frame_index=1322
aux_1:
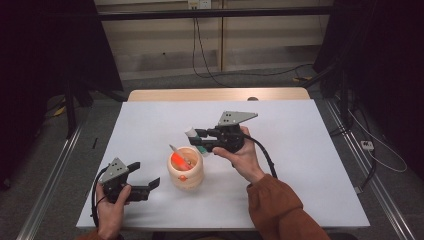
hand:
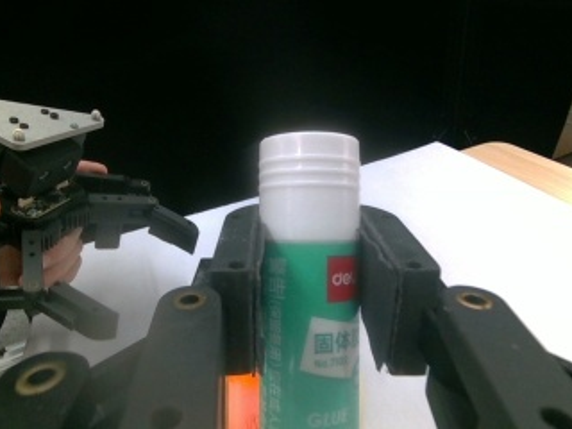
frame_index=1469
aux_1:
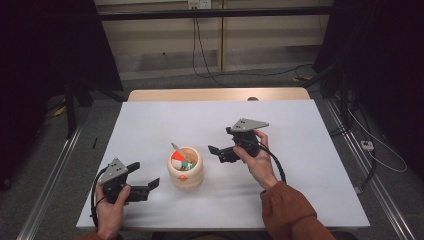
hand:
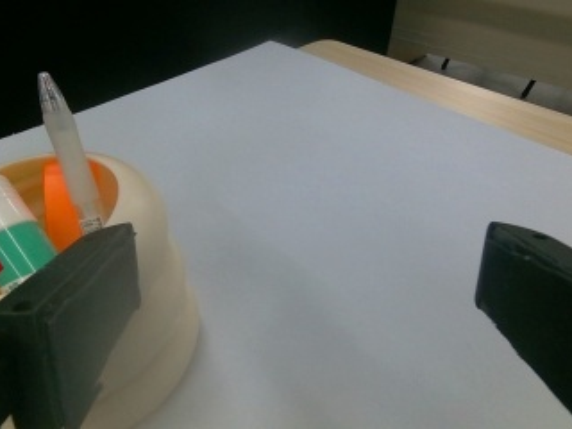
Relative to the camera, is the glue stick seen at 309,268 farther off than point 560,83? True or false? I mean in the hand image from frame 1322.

False

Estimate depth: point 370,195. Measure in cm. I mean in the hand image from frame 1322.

43.9 cm

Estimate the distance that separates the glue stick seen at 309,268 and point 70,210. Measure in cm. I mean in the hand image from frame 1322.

22.9 cm

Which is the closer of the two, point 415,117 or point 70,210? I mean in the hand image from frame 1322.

Point 70,210

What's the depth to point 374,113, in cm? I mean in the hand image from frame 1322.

98.1 cm

